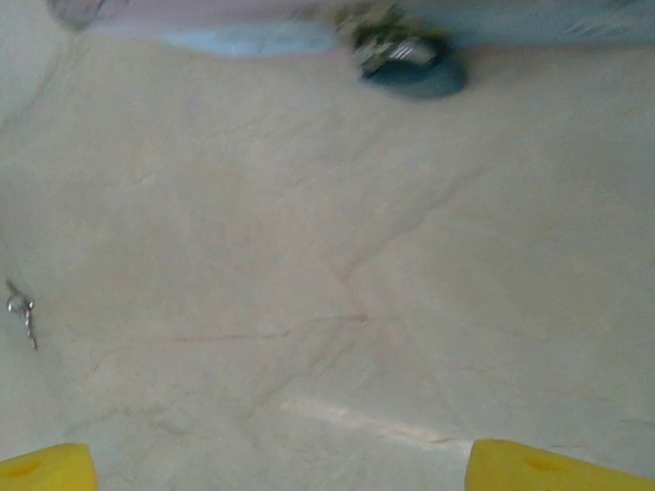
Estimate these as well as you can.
0.042 meters forward along the gripper axis — would that still leave it short of the padlock located at (415, 70)?
A) No
B) Yes

B) Yes

Work out how much the end effector should move sideways and vertically to point at the padlock located at (415, 70).
A) 0.037 meters to the right, 0.067 meters up
B) 0.037 meters to the right, 0.067 meters down
C) 0.037 meters to the left, 0.067 meters up
D) 0.037 meters to the left, 0.067 meters down

A) 0.037 meters to the right, 0.067 meters up

